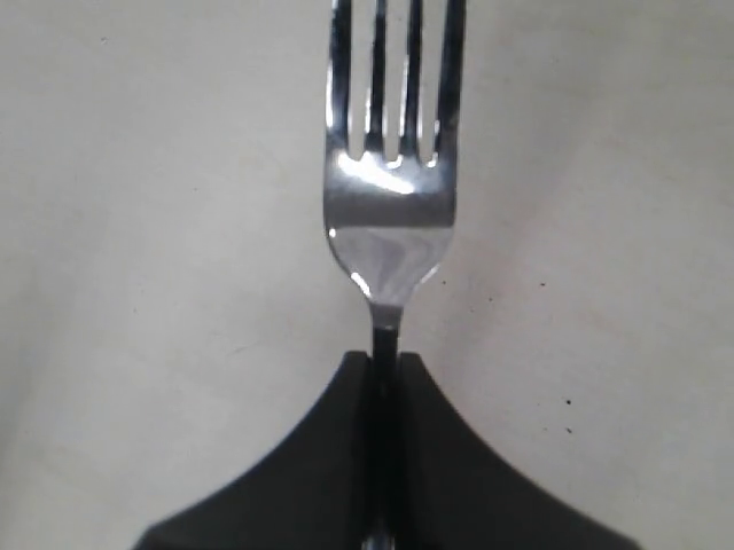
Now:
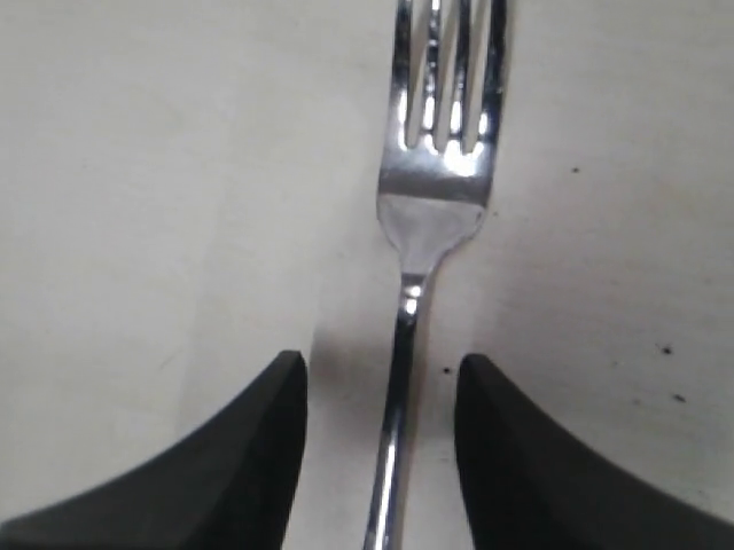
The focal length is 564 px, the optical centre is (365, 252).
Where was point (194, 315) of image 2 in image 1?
[255, 323]
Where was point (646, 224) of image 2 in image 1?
[575, 324]
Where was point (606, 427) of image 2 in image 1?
[523, 442]
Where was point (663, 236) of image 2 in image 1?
[582, 334]
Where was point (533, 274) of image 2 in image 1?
[503, 341]
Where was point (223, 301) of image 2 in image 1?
[280, 317]
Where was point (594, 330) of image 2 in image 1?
[531, 383]
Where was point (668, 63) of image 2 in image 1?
[609, 232]
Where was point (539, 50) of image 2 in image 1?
[539, 202]
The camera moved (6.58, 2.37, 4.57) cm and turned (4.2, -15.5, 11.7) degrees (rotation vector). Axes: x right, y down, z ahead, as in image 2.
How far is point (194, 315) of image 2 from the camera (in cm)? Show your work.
Same point in image 1: (255, 323)
Lens distortion: small
Corrected for the turn = (255, 323) rotated by (-4.2, 15.5, -11.7) degrees = (429, 370)
Parallax in x = 429 - 194 = 235 px
Pixels from centre = 429 - 365 = 64 px
Depth = (focal length · move right - pixels from centre · move ahead) / parallax = (564 · 6.58 - 64 · 4.57) / 235 = (3711.12 - 292.48) / 235 = 3418.64 / 235 = 14.5 cm
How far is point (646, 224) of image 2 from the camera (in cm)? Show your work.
Same point in image 1: (575, 324)
Lens distortion: small
Corrected for the turn = (575, 324) rotated by (-4.2, 15.5, -11.7) degrees = (794, 312)
Parallax in x = 794 - 646 = 148 px
Pixels from centre = 794 - 365 = 429 px
Depth = (focal length · move right - pixels from centre · move ahead) / parallax = (564 · 6.58 - 429 · 4.57) / 148 = (3711.12 - 1960.53) / 148 = 1750.59 / 148 = 11.8 cm
